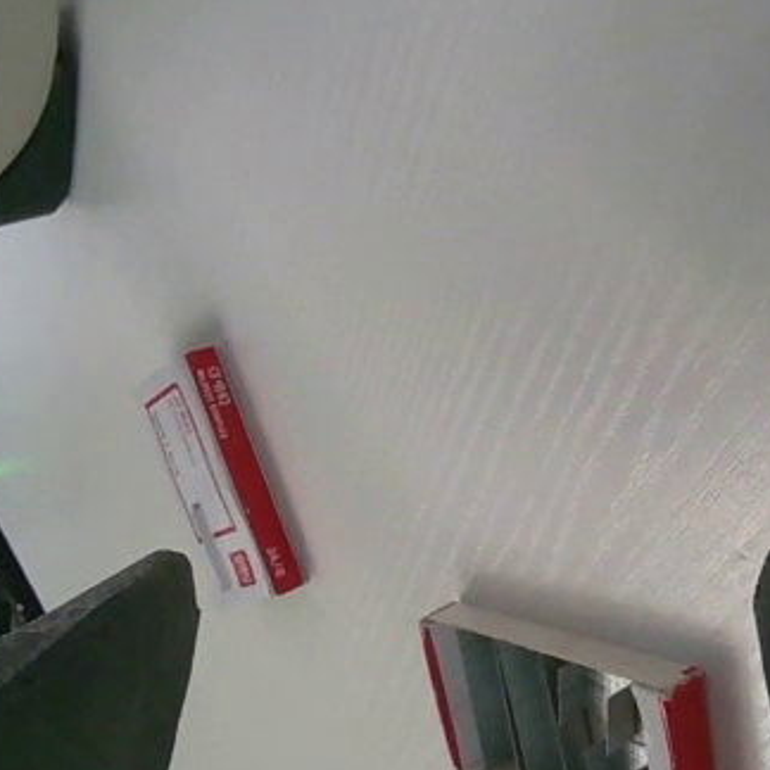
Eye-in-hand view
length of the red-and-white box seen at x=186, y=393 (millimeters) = 66
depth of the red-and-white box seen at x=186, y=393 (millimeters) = 272
